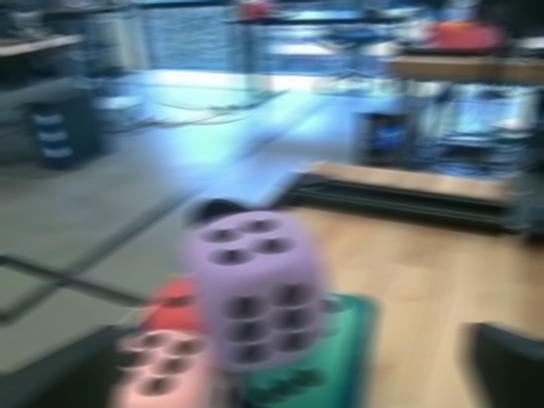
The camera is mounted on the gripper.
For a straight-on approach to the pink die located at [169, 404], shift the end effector 7 centimetres left and 13 centimetres down.
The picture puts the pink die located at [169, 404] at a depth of 29 centimetres.
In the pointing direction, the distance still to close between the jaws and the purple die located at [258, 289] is 15 centimetres.
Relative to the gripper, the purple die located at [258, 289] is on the left.
